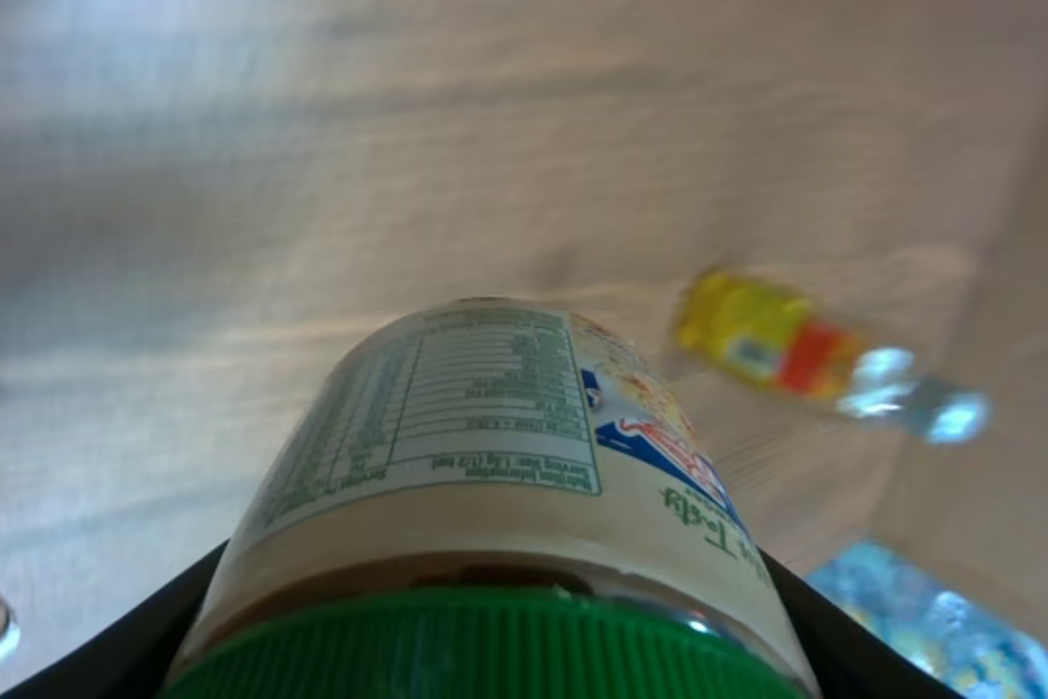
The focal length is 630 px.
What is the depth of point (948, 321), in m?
0.721
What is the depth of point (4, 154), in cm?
19.1
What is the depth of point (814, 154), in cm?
43.5
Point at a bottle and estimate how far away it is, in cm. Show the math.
Pixel: (779, 342)
Opposite edges: (815, 404), (852, 320)
Size in pixels = √((852 - 815)² + (404 - 320)²) = 92 px
True size ≈ 5.1 cm
Distance = focal length · true size / size in pixels = 630 · 5.1 / 92 = 34.9 cm
